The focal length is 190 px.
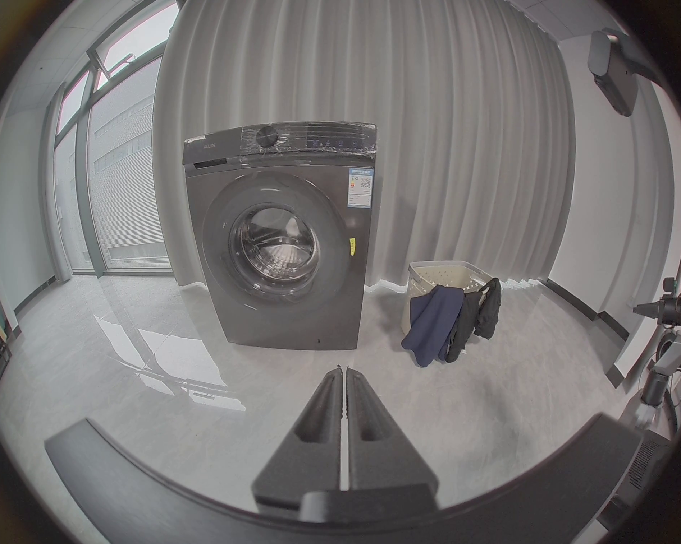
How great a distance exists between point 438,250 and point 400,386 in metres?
0.906

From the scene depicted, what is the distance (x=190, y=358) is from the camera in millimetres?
655

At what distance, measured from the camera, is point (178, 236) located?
1.021 metres

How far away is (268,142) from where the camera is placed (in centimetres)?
41.6

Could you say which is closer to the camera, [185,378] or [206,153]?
[206,153]

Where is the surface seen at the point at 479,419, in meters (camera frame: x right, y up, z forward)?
(0.499, -0.532, 0.461)

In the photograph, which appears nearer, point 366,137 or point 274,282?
point 366,137

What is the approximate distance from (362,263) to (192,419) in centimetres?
80.9

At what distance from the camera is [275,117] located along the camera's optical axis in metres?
0.772

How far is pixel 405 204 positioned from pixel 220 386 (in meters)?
1.316

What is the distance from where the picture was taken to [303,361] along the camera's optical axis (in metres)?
0.732

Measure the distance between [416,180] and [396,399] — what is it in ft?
3.636

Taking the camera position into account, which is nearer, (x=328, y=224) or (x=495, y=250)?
(x=328, y=224)

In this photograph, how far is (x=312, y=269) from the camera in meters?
0.611

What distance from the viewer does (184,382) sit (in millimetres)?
549

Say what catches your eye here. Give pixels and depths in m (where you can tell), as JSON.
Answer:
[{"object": "machine", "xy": [282, 241], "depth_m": 0.622}, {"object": "tall window", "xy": [117, 154]}]

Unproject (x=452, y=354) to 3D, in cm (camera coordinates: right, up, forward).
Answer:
(46.2, -34.0, 66.1)

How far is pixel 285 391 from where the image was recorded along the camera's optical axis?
597 millimetres
